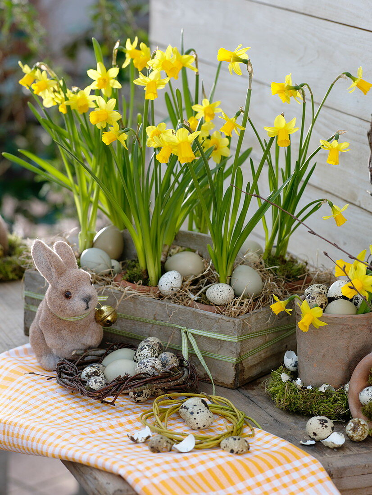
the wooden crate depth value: 1197 millimeters
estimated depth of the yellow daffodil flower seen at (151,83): 1157 millimeters
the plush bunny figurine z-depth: 1175 millimeters
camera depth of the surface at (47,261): 1161 millimeters
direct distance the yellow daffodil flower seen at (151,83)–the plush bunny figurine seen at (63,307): 335 millimeters
